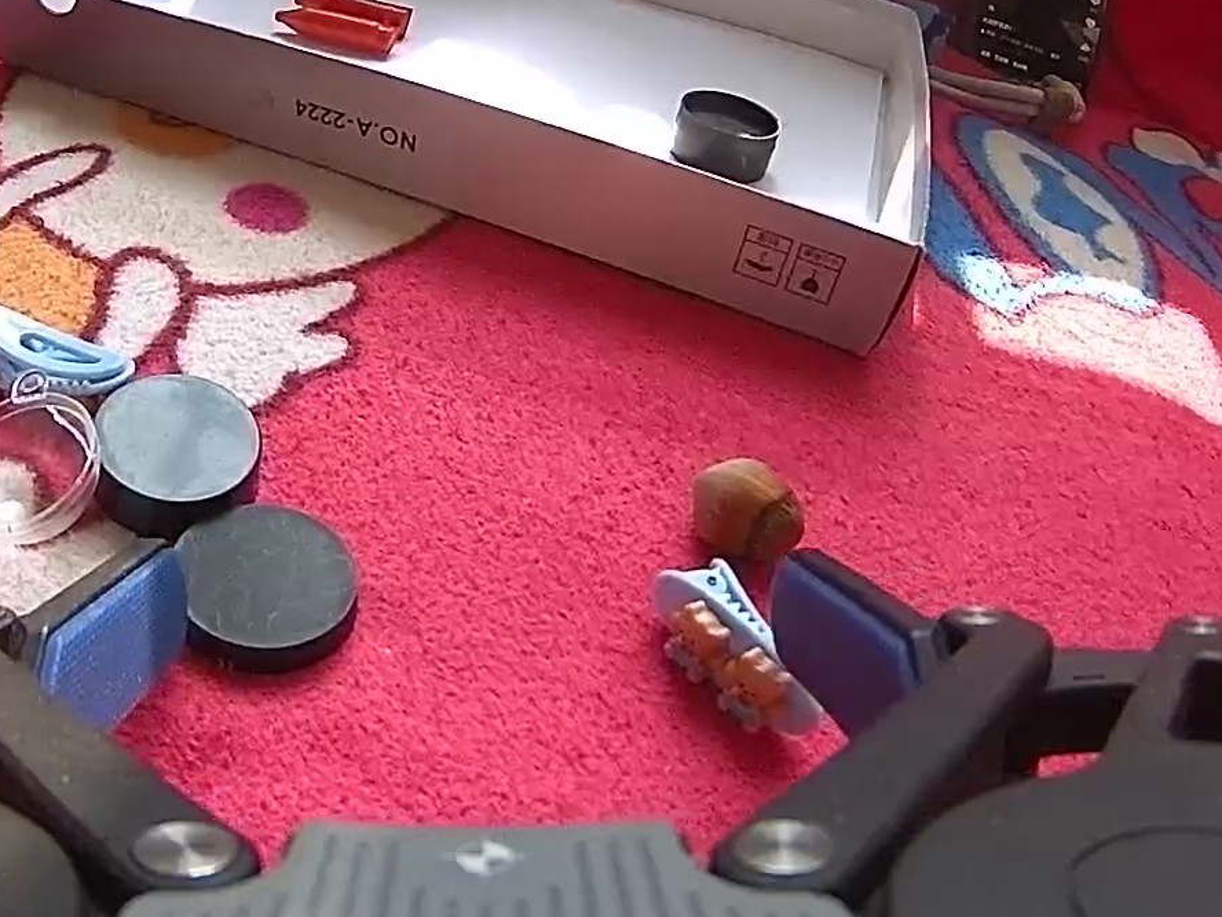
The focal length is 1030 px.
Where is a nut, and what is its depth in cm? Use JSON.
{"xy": [750, 506], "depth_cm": 18.9}
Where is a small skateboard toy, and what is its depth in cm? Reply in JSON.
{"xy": [730, 643], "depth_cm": 16.2}
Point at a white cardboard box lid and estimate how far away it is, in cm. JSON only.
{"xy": [502, 161], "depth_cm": 26.4}
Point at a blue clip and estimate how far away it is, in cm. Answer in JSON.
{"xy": [48, 354], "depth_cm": 19.6}
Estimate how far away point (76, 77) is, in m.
0.304
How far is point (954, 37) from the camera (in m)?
0.487
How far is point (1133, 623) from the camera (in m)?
0.185
